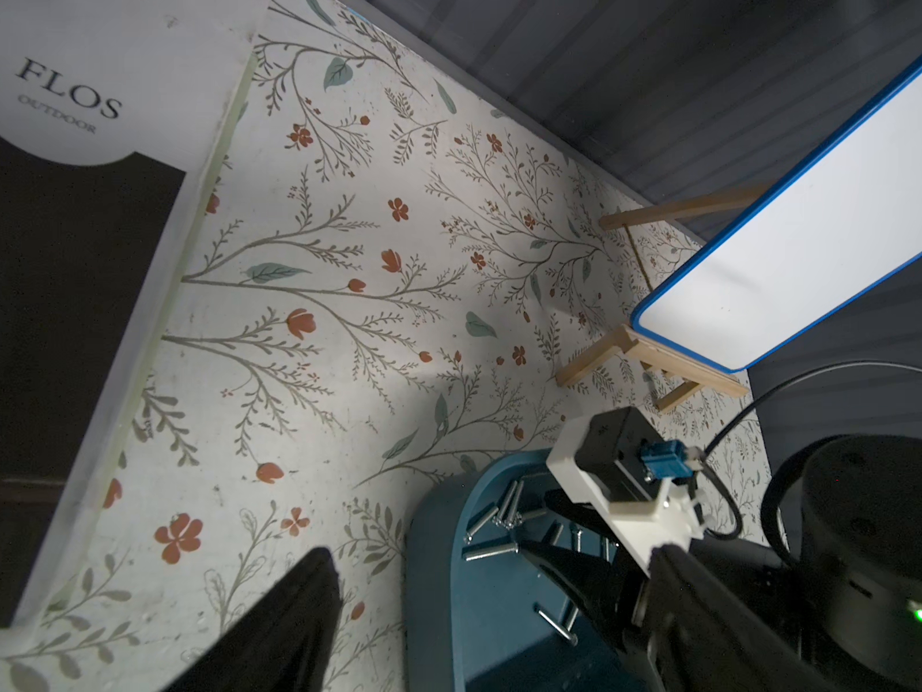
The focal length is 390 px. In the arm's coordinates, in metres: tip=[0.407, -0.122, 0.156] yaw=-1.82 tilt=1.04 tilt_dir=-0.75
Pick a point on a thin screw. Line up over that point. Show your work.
Thin screw: pixel (569, 635)
Going straight down, the gripper lands at: (316, 541)
Offset right in the image ≈ 0.182 m
Offset up in the image ≈ -0.064 m
Image right, in the arm's axes = (cos(yaw), sin(yaw)) = (cos(-1.82), sin(-1.82)) = (-0.247, -0.969)
Image up, in the arm's axes = (-sin(yaw), cos(yaw)) = (0.969, -0.247)
Move = offset right × image right + offset up × image up = 0.182 × (-0.247, -0.969) + (-0.064) × (0.969, -0.247) = (-0.107, -0.161) m
Target = tip + move = (0.407, -0.122) + (-0.107, -0.161) = (0.300, -0.283) m
Distance to move = √((-0.107)² + (-0.161)²) = 0.193 m
Lined up before moving (within 0.02 m)? 0.193 ≥ 0.02, so no
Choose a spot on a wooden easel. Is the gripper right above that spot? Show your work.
Wooden easel: pixel (623, 342)
Going straight down, the gripper lands at: (316, 541)
Offset right in the image ≈ 0.174 m
Offset up in the image ≈ 0.120 m
Image right, in the arm's axes = (cos(yaw), sin(yaw)) = (cos(-1.82), sin(-1.82)) = (-0.247, -0.969)
Image up, in the arm's axes = (-sin(yaw), cos(yaw)) = (0.969, -0.247)
Move = offset right × image right + offset up × image up = 0.174 × (-0.247, -0.969) + 0.120 × (0.969, -0.247) = (0.073, -0.198) m
Target = tip + move = (0.407, -0.122) + (0.073, -0.198) = (0.480, -0.320) m
Distance to move = √(0.073² + (-0.198)²) = 0.211 m
Lined up (within 0.02 m)? 0.211 ≥ 0.02, so no
